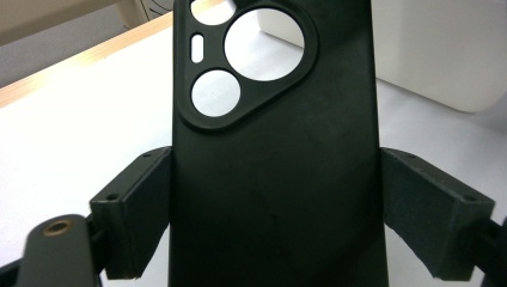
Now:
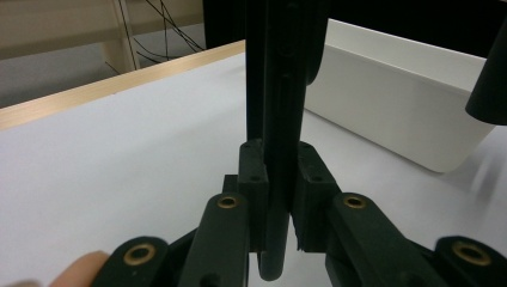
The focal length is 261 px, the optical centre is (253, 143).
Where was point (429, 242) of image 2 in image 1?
hidden
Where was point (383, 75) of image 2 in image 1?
out of view
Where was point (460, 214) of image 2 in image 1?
[492, 162]
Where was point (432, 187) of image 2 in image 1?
[458, 131]
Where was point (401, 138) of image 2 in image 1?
[420, 74]
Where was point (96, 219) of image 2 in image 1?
[85, 189]
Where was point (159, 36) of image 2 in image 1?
out of view
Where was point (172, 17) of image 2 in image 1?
out of view
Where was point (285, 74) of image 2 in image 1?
moved
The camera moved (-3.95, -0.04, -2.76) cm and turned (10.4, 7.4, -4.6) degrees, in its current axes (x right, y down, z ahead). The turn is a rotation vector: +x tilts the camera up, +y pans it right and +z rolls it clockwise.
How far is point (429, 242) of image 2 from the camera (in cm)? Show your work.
In image 1: hidden, so can't triangulate
Depth by eye ≈ 21.4 cm
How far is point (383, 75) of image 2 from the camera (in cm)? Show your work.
In image 1: out of view, so can't triangulate
Depth by eye ≈ 25.7 cm
